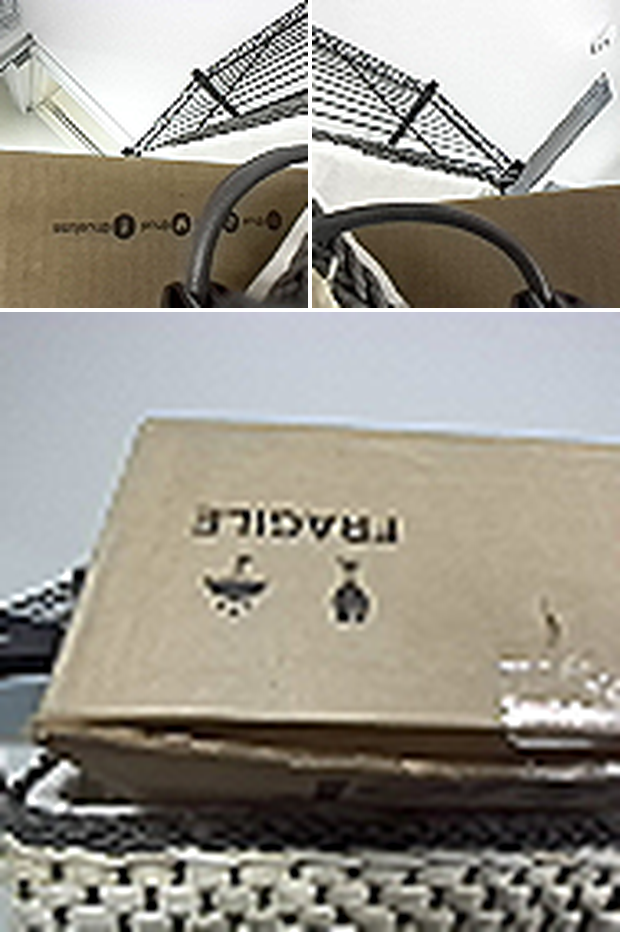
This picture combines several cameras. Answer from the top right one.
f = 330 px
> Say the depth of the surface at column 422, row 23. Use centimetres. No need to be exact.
74 cm
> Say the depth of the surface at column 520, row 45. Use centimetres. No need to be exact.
99 cm
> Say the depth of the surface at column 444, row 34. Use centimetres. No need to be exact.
79 cm
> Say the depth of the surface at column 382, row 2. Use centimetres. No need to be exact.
66 cm
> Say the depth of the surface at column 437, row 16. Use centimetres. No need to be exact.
75 cm
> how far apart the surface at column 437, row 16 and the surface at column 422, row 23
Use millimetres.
41 mm
